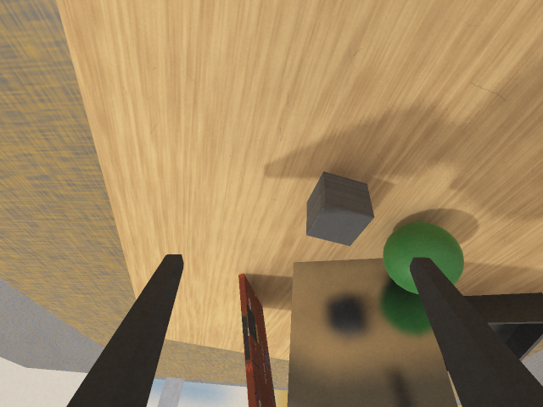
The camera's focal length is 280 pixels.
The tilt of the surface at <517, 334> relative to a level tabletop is 89°.
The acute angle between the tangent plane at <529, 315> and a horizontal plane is 90°.
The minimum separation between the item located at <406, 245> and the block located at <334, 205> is 0.02 metres.
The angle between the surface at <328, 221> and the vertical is 90°.
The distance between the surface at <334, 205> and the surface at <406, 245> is 0.05 metres.
